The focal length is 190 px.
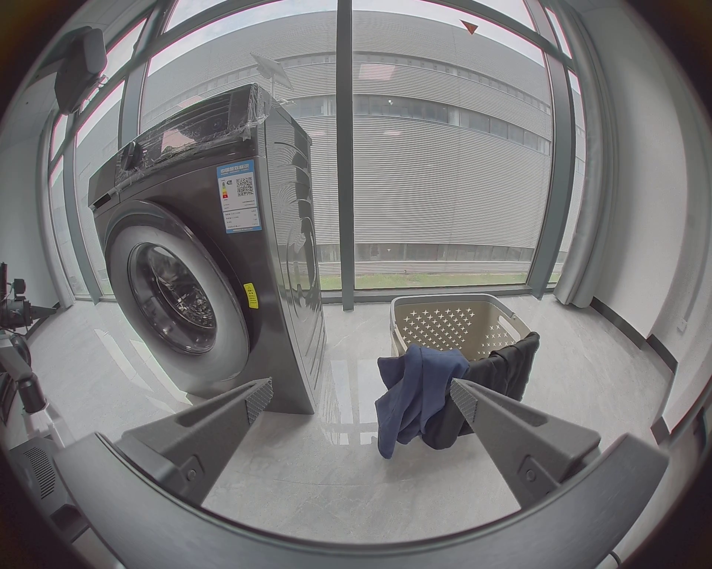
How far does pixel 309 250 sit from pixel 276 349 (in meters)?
0.297

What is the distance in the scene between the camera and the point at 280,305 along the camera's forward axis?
0.351 m

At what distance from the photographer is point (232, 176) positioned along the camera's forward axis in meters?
0.239

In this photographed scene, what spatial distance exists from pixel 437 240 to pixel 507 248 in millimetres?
582

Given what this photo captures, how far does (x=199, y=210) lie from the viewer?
10.14 inches

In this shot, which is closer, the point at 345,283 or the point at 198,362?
the point at 198,362

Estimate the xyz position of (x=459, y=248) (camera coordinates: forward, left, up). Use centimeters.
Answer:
(115.0, -66.5, 23.3)

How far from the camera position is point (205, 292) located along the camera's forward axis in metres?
0.306

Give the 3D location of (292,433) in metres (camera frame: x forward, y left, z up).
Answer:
(0.502, 0.202, -0.477)

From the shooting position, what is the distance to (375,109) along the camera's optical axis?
778 mm

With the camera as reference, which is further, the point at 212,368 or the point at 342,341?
the point at 342,341

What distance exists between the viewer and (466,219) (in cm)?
106.4

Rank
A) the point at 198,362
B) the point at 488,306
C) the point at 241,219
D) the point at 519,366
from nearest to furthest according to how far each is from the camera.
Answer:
the point at 241,219, the point at 519,366, the point at 198,362, the point at 488,306

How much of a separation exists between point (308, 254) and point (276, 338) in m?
0.262

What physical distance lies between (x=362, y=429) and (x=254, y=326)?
46.6cm

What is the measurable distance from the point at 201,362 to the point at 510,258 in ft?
5.847

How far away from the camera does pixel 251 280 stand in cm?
32.3

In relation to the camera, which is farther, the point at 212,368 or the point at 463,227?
the point at 463,227

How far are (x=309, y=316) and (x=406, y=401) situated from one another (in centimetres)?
35.2

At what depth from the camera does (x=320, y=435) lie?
1.659ft

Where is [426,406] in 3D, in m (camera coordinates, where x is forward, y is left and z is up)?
(0.352, -0.147, -0.257)

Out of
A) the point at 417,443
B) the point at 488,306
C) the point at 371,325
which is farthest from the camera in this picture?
the point at 371,325

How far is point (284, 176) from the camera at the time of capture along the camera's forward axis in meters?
0.342
